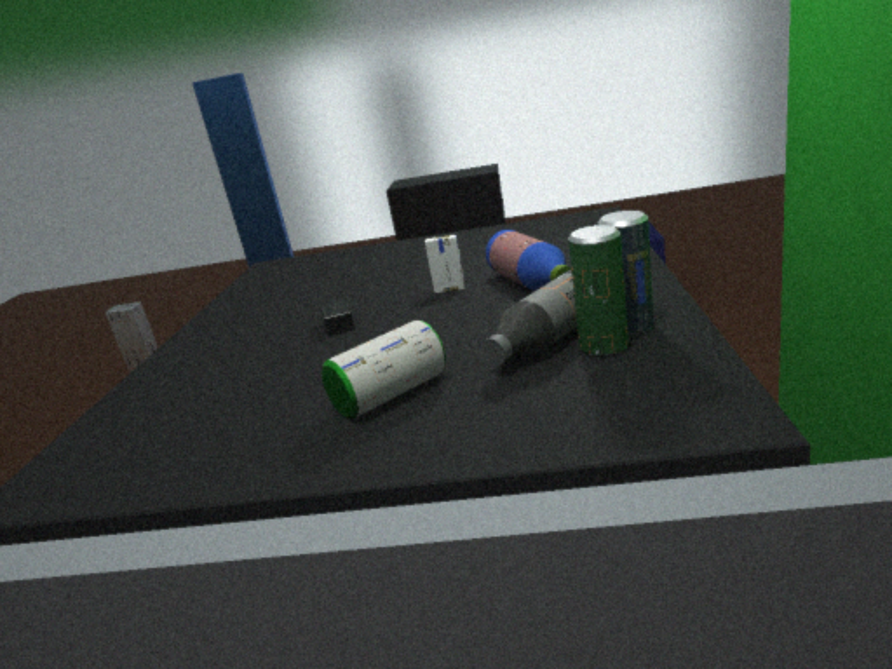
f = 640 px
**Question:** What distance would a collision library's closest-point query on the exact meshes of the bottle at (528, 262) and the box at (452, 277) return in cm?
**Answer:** 4.4

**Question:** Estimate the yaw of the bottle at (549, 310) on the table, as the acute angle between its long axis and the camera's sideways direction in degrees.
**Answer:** 48

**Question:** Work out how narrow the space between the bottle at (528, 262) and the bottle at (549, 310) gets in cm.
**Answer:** 3.2

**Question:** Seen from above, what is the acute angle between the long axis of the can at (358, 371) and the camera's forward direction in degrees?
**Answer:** 55

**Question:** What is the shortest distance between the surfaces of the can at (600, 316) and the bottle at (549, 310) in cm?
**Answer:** 1.3

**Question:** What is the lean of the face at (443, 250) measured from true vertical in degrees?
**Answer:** 1

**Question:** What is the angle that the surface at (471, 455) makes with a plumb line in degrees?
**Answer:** 90

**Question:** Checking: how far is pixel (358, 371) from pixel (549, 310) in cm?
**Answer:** 22.3

